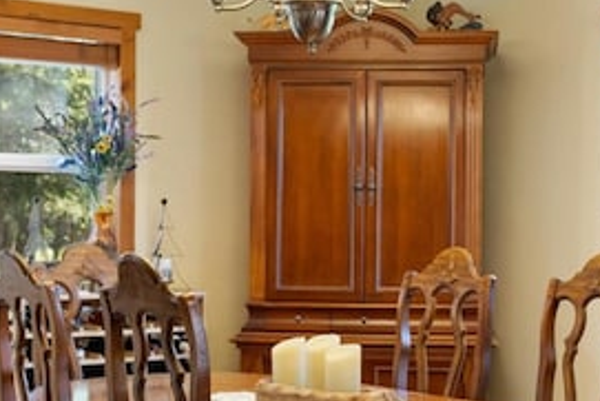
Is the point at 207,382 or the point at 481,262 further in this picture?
the point at 481,262

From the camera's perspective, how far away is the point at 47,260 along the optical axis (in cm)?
537

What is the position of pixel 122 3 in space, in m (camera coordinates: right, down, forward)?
(-0.75, -0.83, 5.50)

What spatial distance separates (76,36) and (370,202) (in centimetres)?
140

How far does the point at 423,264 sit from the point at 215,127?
113 centimetres

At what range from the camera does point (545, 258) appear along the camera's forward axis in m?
5.39

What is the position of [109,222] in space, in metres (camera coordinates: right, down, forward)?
(-0.77, 0.09, 5.23)

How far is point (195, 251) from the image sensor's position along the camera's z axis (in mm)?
5639

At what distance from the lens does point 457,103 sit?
5350mm

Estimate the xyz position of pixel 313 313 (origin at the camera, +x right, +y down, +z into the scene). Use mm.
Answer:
(57, 477, 5375)

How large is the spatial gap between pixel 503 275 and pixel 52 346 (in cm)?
303

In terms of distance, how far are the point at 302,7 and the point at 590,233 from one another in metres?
2.40

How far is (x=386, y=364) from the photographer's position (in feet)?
17.2

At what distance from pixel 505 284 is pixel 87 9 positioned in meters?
2.14

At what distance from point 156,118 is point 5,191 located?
2.31 ft

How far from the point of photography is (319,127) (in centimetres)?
541

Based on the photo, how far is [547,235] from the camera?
5382 millimetres

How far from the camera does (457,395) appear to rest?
3.79 m

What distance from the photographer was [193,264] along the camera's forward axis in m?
5.63

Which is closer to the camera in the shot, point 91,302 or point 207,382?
point 207,382
